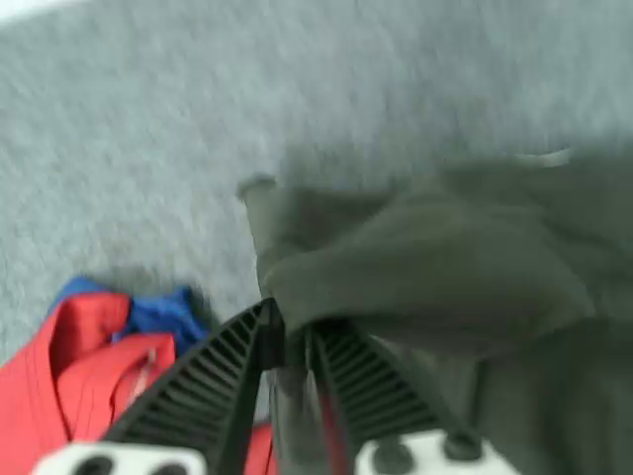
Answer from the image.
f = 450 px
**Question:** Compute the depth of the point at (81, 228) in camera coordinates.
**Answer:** 25.3 centimetres

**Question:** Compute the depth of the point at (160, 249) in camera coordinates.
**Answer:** 25.0 centimetres

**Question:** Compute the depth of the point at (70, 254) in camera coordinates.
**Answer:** 25.5 centimetres

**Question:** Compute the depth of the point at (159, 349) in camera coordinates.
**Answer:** 20.9 centimetres

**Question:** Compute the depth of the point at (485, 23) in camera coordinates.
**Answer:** 22.1 centimetres

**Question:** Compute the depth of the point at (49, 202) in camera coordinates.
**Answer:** 25.4 centimetres

